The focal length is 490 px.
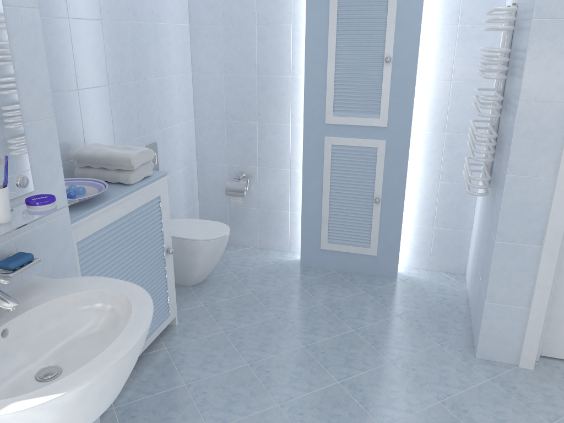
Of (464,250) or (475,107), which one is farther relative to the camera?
(464,250)

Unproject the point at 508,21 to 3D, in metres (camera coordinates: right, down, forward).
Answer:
(1.11, -0.93, 2.39)

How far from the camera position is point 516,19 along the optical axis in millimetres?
2414

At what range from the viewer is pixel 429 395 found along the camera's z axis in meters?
2.31

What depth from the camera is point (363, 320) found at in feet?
9.55

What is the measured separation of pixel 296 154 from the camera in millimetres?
3554

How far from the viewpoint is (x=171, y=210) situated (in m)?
3.50

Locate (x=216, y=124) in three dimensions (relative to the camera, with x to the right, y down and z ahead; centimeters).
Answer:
(-49, -65, 366)

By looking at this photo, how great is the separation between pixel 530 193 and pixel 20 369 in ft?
6.97

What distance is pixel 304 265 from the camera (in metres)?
3.60

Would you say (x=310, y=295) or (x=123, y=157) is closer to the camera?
(x=123, y=157)

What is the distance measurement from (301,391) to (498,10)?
199 cm

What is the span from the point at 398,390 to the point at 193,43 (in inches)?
104

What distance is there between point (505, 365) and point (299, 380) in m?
1.08

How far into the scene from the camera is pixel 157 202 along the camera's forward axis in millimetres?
2517

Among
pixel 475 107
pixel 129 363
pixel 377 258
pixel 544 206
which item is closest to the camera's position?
pixel 129 363

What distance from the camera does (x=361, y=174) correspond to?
3.25 m

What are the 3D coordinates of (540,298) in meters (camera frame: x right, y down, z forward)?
(1.25, 0.42, 2.36)

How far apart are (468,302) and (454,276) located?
1.15 feet

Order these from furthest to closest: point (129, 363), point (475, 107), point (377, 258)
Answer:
point (377, 258)
point (475, 107)
point (129, 363)

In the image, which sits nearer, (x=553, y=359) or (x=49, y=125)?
(x=49, y=125)

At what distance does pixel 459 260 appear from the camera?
3461 mm

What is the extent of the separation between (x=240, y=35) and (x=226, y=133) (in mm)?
704
